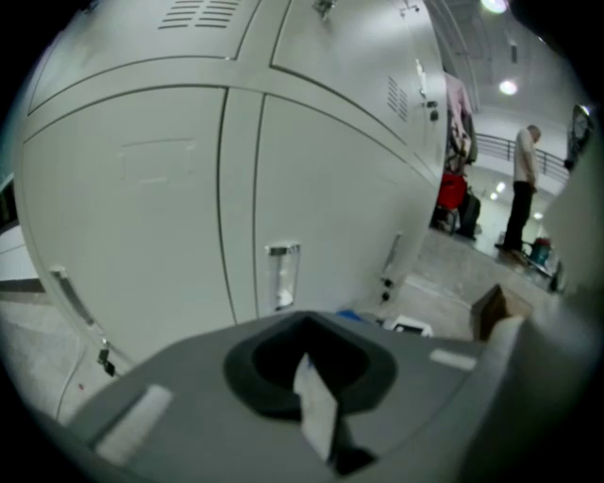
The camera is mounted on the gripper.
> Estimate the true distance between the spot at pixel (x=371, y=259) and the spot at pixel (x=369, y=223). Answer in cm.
9.3 cm.
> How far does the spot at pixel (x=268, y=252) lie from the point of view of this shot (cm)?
15.1 cm.
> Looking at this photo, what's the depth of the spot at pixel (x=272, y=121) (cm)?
10.1 cm.
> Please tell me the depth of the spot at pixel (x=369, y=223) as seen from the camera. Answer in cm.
22.2 cm.
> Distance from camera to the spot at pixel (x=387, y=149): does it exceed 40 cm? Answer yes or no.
No.
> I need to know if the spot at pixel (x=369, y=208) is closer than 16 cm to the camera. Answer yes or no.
No.
